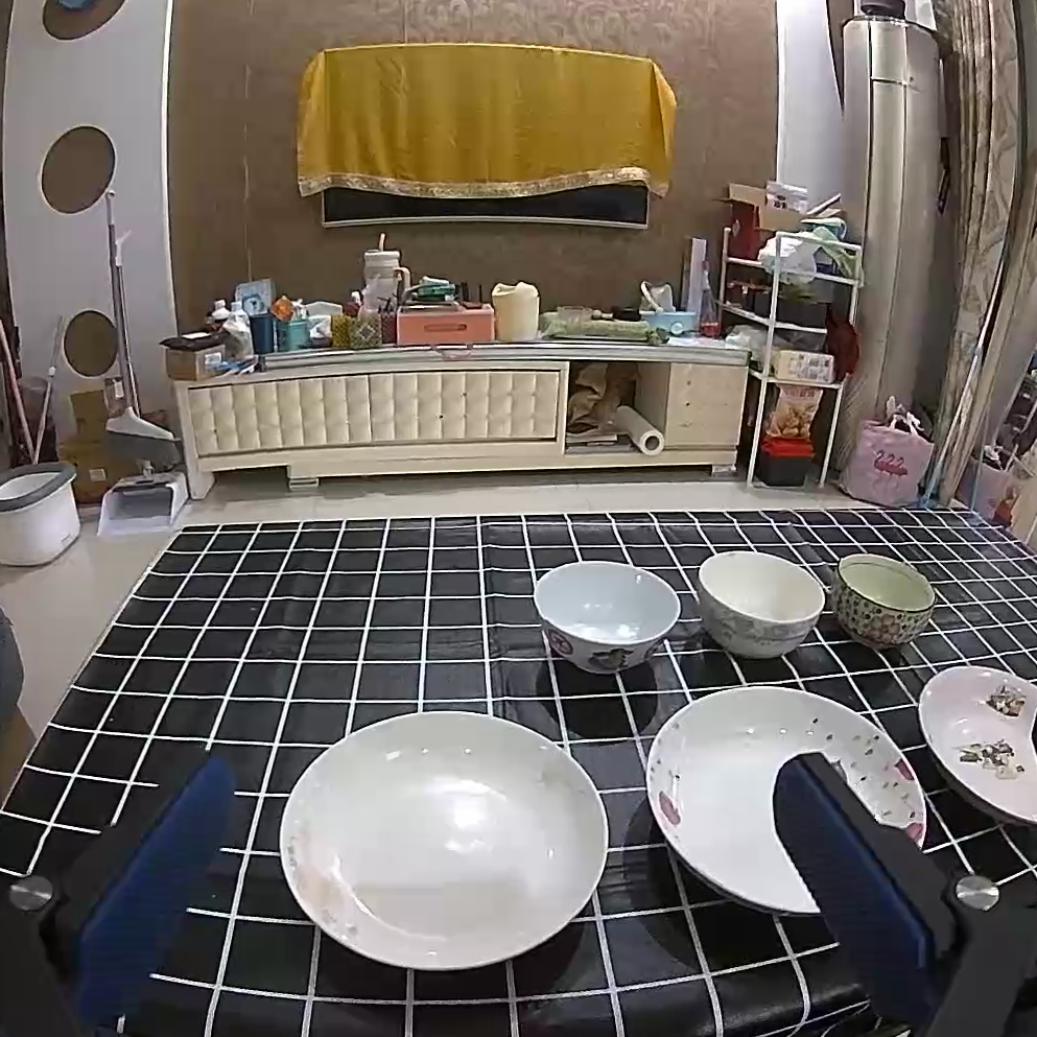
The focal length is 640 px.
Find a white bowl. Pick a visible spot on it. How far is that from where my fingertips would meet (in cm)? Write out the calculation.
Where the fingertips would meet: at (498, 731), depth ≈ 13.1 cm
White bowl: at (603, 615), depth ≈ 51.4 cm
Ahead = object depth - fingertip depth = 51.4 - 13.1 = 38.3 cm
Right of the fingertips ≈ 8.4 cm
Down from the fingertips ≈ 0.6 cm
Distance = √(ahead² + right² + down²) = √(38.3² + 8.4² + 0.6²) = 39.2 cm
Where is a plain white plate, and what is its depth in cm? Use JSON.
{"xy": [440, 842], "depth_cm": 33.8}
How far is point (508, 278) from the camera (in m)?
1.892
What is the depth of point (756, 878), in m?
0.310
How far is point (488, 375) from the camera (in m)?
1.727
